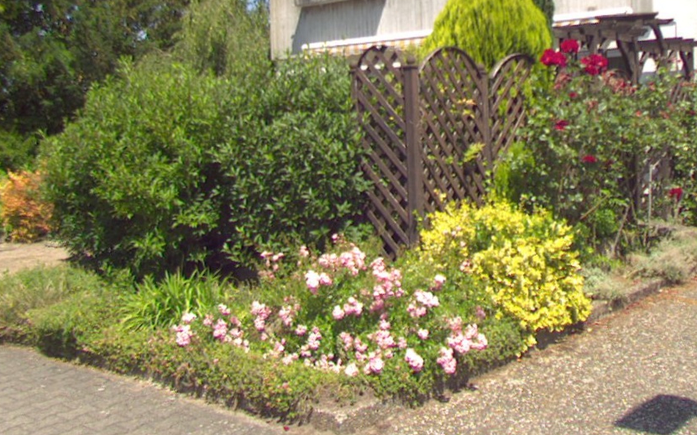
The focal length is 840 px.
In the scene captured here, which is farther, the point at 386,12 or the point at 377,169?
the point at 386,12

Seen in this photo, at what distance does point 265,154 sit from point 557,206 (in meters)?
2.38

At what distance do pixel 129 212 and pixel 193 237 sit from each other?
0.59 m

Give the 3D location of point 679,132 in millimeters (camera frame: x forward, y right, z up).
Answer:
(7362, 2991, 739)

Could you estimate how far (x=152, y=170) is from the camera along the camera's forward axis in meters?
6.86

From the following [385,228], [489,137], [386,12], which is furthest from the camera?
[386,12]

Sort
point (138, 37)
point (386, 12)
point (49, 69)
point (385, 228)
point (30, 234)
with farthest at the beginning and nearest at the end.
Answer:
point (138, 37)
point (49, 69)
point (386, 12)
point (30, 234)
point (385, 228)

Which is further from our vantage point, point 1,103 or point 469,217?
point 1,103

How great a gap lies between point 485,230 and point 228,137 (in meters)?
2.37

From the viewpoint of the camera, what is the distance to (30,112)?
18267mm

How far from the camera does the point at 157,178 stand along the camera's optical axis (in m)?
6.92

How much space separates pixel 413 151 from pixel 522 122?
110 centimetres

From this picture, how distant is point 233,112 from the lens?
22.0ft

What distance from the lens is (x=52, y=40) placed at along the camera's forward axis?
1799 centimetres

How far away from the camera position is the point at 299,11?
48.4ft

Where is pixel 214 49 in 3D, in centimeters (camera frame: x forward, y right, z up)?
(1605, -255, 314)

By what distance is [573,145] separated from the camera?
6.26 metres

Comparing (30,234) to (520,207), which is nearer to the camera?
(520,207)

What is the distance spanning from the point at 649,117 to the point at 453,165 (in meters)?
2.40

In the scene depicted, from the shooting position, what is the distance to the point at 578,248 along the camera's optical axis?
5.66 m

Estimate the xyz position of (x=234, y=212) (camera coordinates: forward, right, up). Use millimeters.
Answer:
(7504, -993, 58)

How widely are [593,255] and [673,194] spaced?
14.0 ft

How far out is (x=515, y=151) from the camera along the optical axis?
6.90 metres
